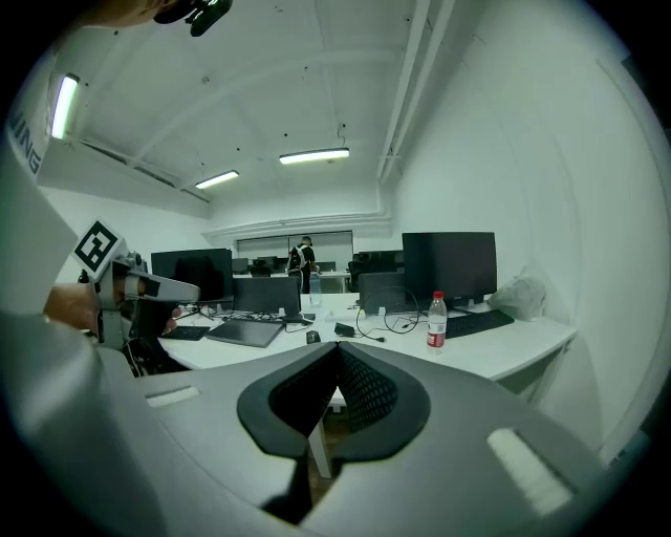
**Question:** Between the point at (x=311, y=215) and the point at (x=383, y=158), which is nearer the lens?
[A] the point at (x=311, y=215) [B] the point at (x=383, y=158)
**Answer:** B

**Question:** Between the point at (x=358, y=230) and the point at (x=364, y=153), which is nearer the lens?
[A] the point at (x=358, y=230) [B] the point at (x=364, y=153)
**Answer:** B

**Question:** Between the point at (x=277, y=190) and the point at (x=209, y=333), which is nearer the lens?
[A] the point at (x=277, y=190) [B] the point at (x=209, y=333)
**Answer:** B

**Question:** What is the distance between the camera and the point at (x=283, y=188)?
[A] 7.9 feet [B] 12.2 feet [C] 18.7 feet [D] 5.1 feet
**Answer:** B

**Question:** If you stretched a string from the point at (x=358, y=230) straight to the point at (x=277, y=190), how long would it be?
[A] 3.6 feet [B] 7.7 feet
**Answer:** B

